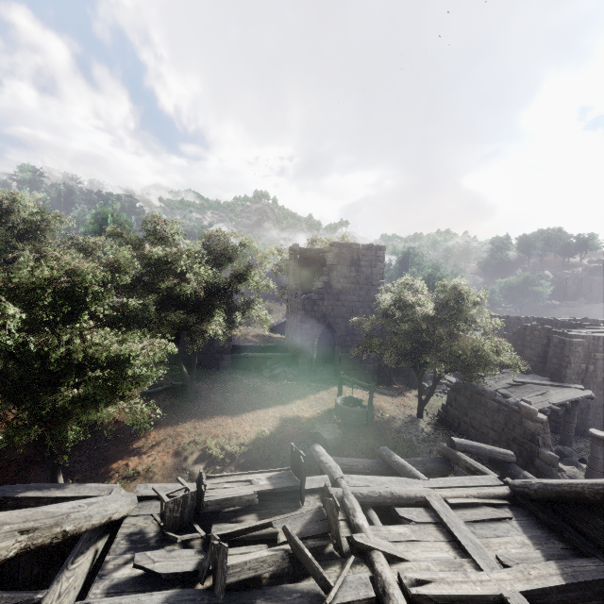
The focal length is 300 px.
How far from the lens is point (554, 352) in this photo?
1975 cm

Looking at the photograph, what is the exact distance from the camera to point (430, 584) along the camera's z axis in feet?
16.2

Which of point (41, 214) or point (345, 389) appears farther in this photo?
point (345, 389)

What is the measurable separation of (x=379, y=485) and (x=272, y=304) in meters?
45.8

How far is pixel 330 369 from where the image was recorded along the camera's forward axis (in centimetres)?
2416

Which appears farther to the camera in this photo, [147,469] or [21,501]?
[147,469]

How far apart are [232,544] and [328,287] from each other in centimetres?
1698

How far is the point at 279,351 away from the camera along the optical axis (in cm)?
2522

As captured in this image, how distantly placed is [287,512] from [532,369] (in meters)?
22.6

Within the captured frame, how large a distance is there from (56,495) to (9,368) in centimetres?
402

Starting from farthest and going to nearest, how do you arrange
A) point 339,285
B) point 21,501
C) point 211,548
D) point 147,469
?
point 339,285 > point 147,469 > point 21,501 > point 211,548

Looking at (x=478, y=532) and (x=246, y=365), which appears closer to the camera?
(x=478, y=532)

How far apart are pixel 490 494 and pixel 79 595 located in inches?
376

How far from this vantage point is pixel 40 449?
11.3 metres

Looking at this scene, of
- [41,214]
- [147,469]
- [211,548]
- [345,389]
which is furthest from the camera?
[345,389]

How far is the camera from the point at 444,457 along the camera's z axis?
10242 millimetres

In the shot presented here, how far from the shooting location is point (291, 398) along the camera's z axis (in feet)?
54.3

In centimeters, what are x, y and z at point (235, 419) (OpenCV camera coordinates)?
(-294, 519, 1334)

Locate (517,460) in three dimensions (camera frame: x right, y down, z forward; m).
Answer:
(8.51, 6.24, 11.92)

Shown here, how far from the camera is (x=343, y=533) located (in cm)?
589

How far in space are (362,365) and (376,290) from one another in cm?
564

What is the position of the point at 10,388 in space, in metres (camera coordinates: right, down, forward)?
(-7.35, 2.18, 7.63)

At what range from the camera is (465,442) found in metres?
9.95
